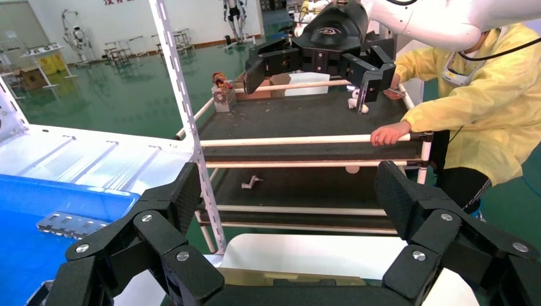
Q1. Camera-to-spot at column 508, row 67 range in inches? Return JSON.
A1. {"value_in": 42.6}

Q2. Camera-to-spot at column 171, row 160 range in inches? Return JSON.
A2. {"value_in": 24.1}

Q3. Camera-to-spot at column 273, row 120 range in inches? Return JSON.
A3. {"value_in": 55.8}

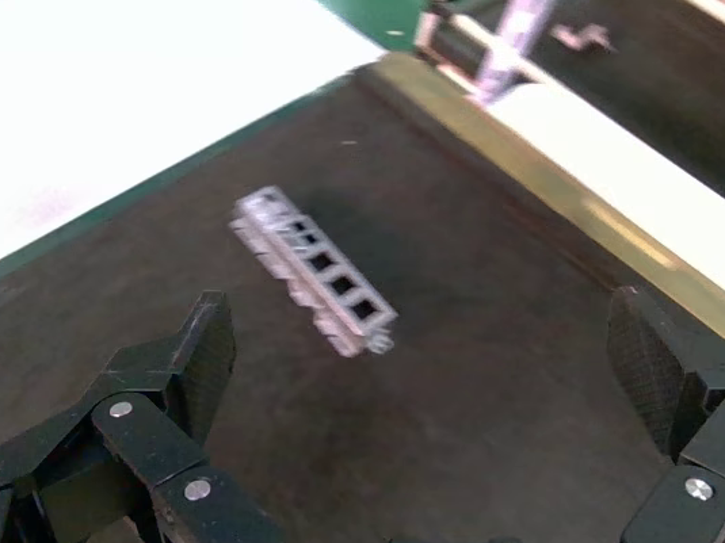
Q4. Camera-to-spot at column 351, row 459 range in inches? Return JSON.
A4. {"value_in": 13.3}

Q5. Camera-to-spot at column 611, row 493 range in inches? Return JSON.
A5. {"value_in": 13.7}

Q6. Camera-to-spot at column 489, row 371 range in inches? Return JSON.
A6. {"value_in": 14.9}

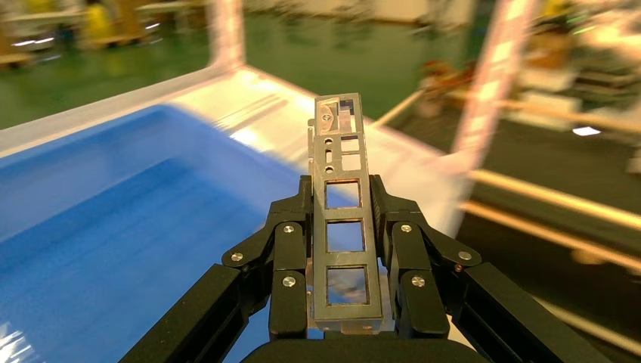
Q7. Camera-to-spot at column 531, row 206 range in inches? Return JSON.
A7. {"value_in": 36.3}

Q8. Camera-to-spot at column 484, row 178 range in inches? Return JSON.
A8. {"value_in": 38.7}

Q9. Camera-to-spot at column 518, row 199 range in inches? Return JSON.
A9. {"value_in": 37.2}

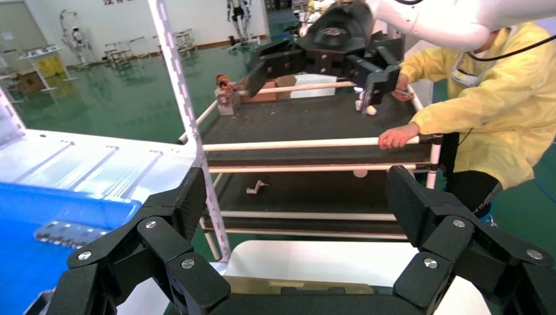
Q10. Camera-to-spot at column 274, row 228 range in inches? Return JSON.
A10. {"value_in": 54.6}

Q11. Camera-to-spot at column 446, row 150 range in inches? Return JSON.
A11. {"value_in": 62.1}

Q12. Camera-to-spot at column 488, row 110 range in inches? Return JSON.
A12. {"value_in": 43.1}

